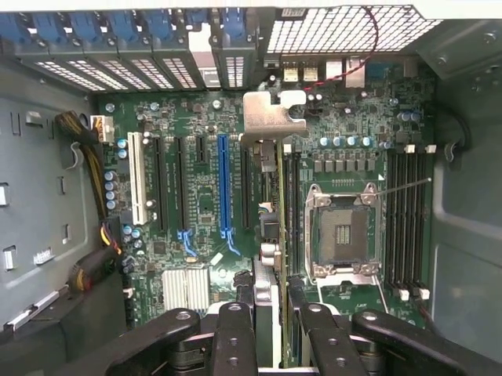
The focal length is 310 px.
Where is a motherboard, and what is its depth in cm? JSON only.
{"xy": [198, 203], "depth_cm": 30.0}
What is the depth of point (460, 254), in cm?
27.4
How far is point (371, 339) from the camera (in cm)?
9.7
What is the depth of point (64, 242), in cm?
24.0
